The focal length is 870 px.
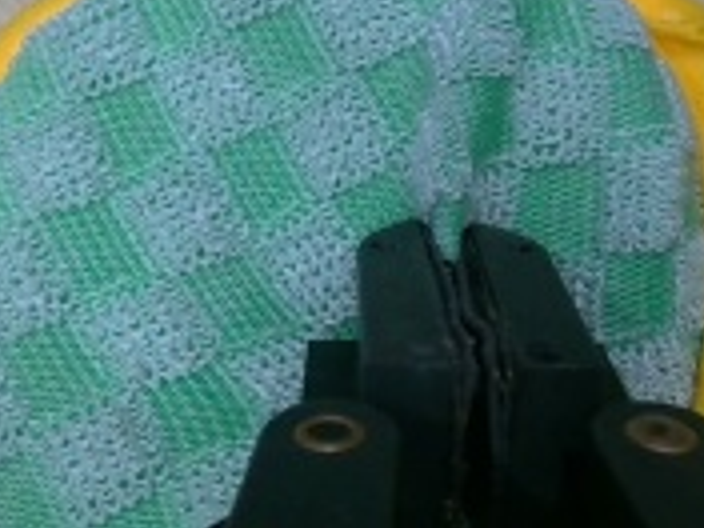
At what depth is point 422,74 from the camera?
10.1cm

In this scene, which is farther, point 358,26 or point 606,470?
point 358,26

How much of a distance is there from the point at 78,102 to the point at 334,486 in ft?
0.205

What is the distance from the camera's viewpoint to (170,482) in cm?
9.6

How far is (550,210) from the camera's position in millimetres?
104

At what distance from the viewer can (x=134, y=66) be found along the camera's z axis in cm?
10.5

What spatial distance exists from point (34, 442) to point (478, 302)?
0.051 m

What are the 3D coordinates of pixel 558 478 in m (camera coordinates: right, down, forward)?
(0.018, 0.019, 0.076)

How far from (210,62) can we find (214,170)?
1.4 cm

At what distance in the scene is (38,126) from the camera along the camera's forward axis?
105 millimetres

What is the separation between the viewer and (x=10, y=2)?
146 mm

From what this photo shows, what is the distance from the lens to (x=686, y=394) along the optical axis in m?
0.102

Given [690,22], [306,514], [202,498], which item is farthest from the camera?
[690,22]

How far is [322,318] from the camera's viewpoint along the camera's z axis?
0.321 feet

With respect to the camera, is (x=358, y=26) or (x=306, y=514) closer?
(x=306, y=514)

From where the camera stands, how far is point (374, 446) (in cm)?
6.9

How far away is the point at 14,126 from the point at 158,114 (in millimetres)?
18

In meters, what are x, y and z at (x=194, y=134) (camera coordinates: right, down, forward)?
(-0.018, -0.015, 0.102)

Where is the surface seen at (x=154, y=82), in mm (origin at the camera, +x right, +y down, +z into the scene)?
(-24, -22, 104)

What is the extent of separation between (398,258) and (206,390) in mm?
26

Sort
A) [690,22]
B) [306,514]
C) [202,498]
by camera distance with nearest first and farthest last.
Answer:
[306,514] → [202,498] → [690,22]

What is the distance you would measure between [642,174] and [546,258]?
0.064 feet

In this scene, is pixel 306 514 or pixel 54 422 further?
pixel 54 422
